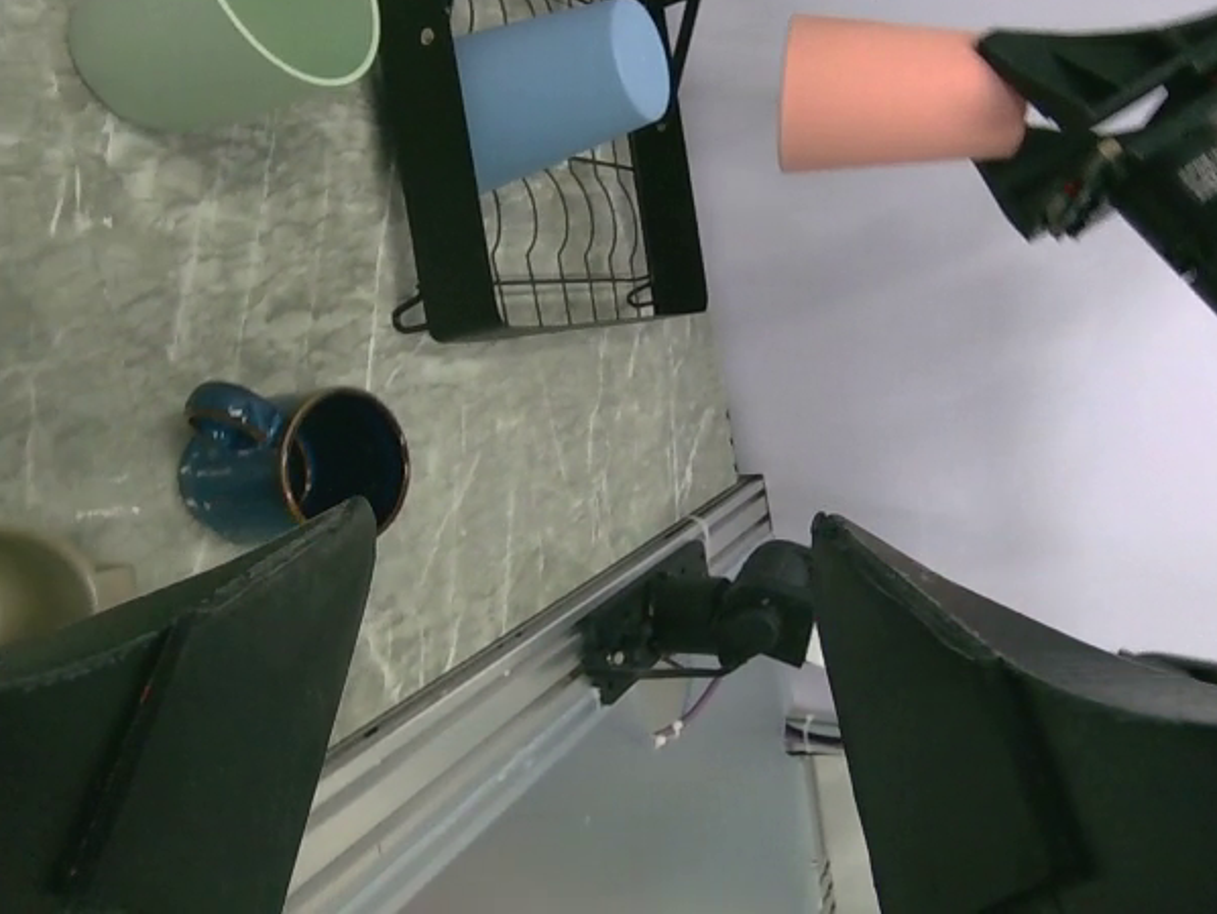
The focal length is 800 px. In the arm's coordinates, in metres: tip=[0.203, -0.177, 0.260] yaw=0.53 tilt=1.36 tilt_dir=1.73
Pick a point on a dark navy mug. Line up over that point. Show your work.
Dark navy mug: at (279, 461)
Where the gripper would land: (49, 564)
Offset right in the picture ≈ 0.056 m
Offset up in the picture ≈ 0.042 m
Picture right, in the arm's axes = (cos(yaw), sin(yaw)) = (cos(0.53), sin(0.53)) = (0.863, 0.506)
Picture up, in the arm's axes = (-sin(yaw), cos(yaw)) = (-0.506, 0.863)
Move = offset right × picture right + offset up × picture up = 0.056 × (0.863, 0.506) + 0.042 × (-0.506, 0.863) = (0.027, 0.065) m
New position = tip + move = (0.203, -0.177) + (0.027, 0.065) = (0.230, -0.112) m
Length of the move = √(0.027² + 0.065²) = 0.070 m
Lined up to begin with (within 0.02 m)? 0.070 ≥ 0.02, so no
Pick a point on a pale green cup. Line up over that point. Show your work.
Pale green cup: at (198, 33)
Where the gripper would land: (49, 564)
Offset right in the picture ≈ -0.007 m, ignoring height (the point only appears right of the landing spot because of the viewpoint)
Offset up in the picture ≈ 0.177 m
Picture right, in the arm's axes = (cos(yaw), sin(yaw)) = (cos(0.53), sin(0.53)) = (0.863, 0.506)
Picture up, in the arm's axes = (-sin(yaw), cos(yaw)) = (-0.506, 0.863)
Move = offset right × picture right + offset up × picture up = -0.007 × (0.863, 0.506) + 0.177 × (-0.506, 0.863) = (-0.096, 0.149) m
New position = tip + move = (0.203, -0.177) + (-0.096, 0.149) = (0.107, -0.028) m
Length of the move = √((-0.096)² + 0.149²) = 0.177 m
Lined up to begin with (within 0.02 m)? 0.177 ≥ 0.02, so no
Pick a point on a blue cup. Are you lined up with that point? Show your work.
Blue cup: at (568, 80)
Where the gripper would land: (49, 564)
Offset right in the picture ≈ 0.147 m
Offset up in the picture ≈ 0.247 m
Picture right, in the arm's axes = (cos(yaw), sin(yaw)) = (cos(0.53), sin(0.53)) = (0.863, 0.506)
Picture up, in the arm's axes = (-sin(yaw), cos(yaw)) = (-0.506, 0.863)
Move = offset right × picture right + offset up × picture up = 0.147 × (0.863, 0.506) + 0.247 × (-0.506, 0.863) = (0.002, 0.288) m
New position = tip + move = (0.203, -0.177) + (0.002, 0.288) = (0.205, 0.111) m
Length of the move = √(0.002² + 0.288²) = 0.288 m
Lined up (within 0.02 m)? 0.288 ≥ 0.02, so no
